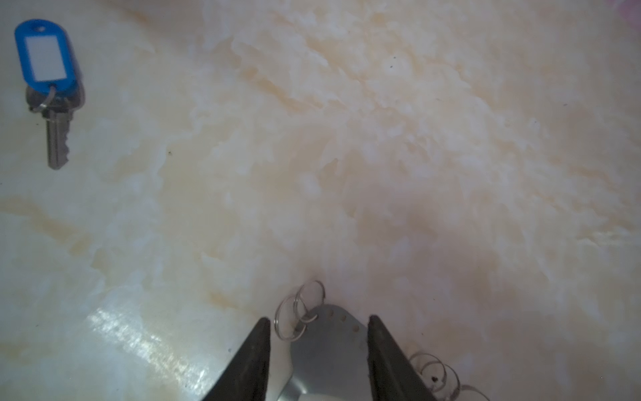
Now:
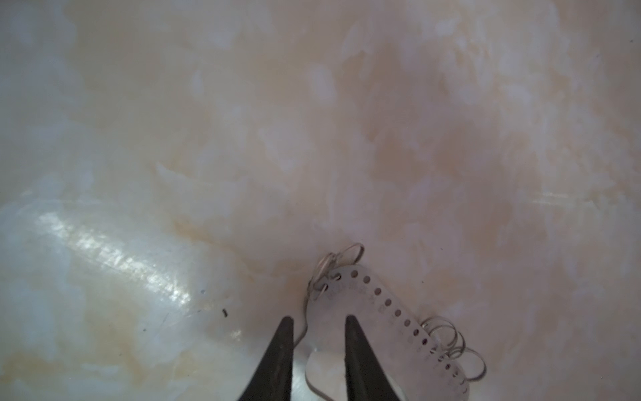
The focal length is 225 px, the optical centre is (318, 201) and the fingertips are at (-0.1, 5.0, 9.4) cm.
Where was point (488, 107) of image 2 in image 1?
[446, 176]
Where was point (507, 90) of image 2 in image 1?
[460, 161]
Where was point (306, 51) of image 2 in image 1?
[297, 166]
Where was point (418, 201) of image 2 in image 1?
[401, 258]
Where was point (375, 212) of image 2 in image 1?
[364, 271]
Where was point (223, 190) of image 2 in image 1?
[244, 266]
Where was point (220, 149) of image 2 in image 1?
[242, 237]
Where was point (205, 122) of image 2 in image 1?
[232, 221]
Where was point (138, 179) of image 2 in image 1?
[189, 265]
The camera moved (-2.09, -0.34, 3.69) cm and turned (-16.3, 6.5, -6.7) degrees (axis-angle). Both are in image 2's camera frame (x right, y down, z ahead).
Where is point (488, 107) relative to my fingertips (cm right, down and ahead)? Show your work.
In image 1: (446, 176)
Lens distortion: small
Corrected for the turn = (446, 176) rotated by (16.3, -6.5, 6.7) degrees = (427, 125)
Shift in x = 427 - 488 = -61 px
Pixels from centre = 427 - 318 = 109 px
Depth = (focal length × move right - pixels from centre × move ahead) / shift = (225 × (-2.09) - 109 × 3.69) / (-61) = (-470.25 - 402.21) / (-61) = -872.46 / (-61) = 14.3 cm
Right of the camera ≈ 10.8 cm
Down from the camera ≈ -5.6 cm
From the fingertips = (right, down, depth) - fingertips = (10.8, -5.6, 14.3) - (-0.1, 5.0, 9.4) = (10.9, -10.6, 4.9) cm
Between the fingers? no
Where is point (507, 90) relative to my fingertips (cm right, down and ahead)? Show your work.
In image 1: (460, 161)
Lens distortion: small
Corrected for the turn = (460, 161) rotated by (16.3, -6.5, 6.7) degrees = (444, 111)
Shift in x = 444 - 507 = -63 px
Pixels from centre = 444 - 318 = 126 px
Depth = (focal length × move right - pixels from centre × move ahead) / shift = (225 × (-2.09) - 126 × 3.69) / (-63) = (-470.25 - 464.94) / (-63) = -935.19 / (-63) = 14.8 cm
Right of the camera ≈ 12.5 cm
Down from the camera ≈ -6.8 cm
From the fingertips = (right, down, depth) - fingertips = (12.5, -6.8, 14.8) - (-0.1, 5.0, 9.4) = (12.6, -11.8, 5.4) cm
Between the fingers? no
